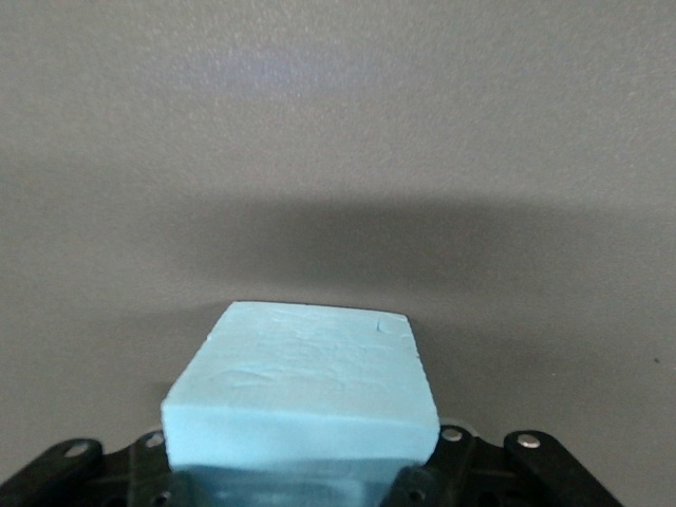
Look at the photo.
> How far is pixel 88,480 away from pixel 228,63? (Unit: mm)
117 millimeters
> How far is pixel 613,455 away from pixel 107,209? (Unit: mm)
204 millimeters
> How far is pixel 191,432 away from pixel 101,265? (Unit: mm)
75 millimeters
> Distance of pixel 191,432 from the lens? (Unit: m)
0.093 meters
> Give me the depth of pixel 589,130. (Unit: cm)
12.5 centimeters
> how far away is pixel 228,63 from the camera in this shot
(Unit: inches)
4.8 inches
